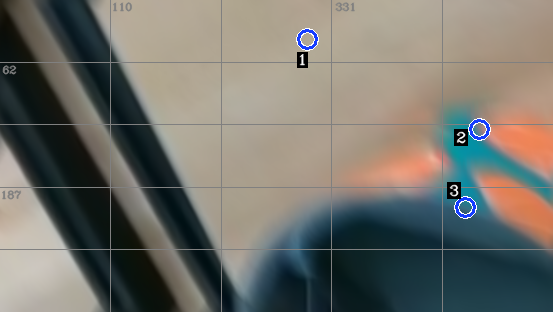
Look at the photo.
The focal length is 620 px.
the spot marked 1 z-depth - 153 millimeters.
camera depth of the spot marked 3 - 100 millimeters.
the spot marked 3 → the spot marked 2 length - 29 millimeters.
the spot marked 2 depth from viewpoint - 124 millimeters.
